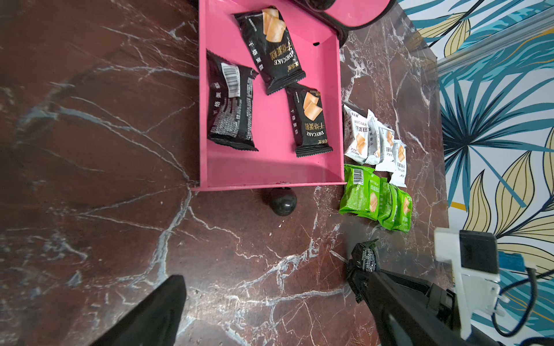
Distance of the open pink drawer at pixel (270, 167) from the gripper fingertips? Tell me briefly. That's about 5.2 inches.
